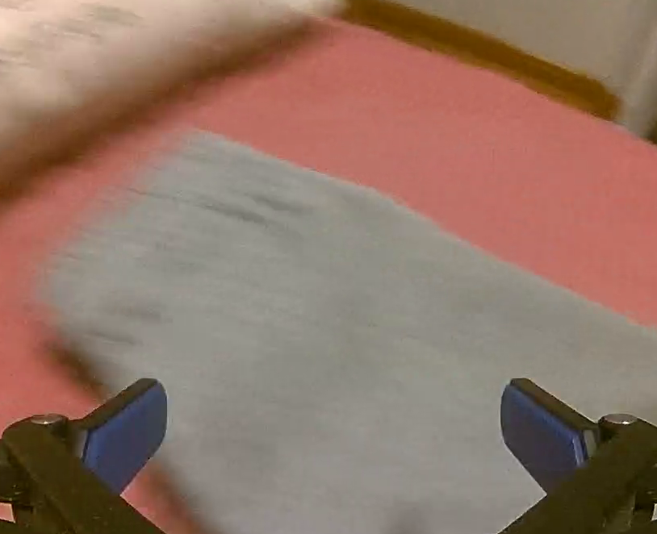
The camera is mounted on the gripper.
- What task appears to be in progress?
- Possibly handling or folding a cloth.
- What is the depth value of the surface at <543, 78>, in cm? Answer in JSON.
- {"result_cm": 202.3}
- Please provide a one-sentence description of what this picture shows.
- A blurry view between two blue-padded gripper fingers shows a grey cloth lying on a pink fabric surface, with a whitish object at the upper left.
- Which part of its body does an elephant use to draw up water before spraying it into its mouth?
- An elephant uses its trunk.
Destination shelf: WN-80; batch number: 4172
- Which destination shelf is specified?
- The destination shelf is WN-80.
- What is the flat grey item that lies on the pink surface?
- It appears to be a piece of grey cloth.
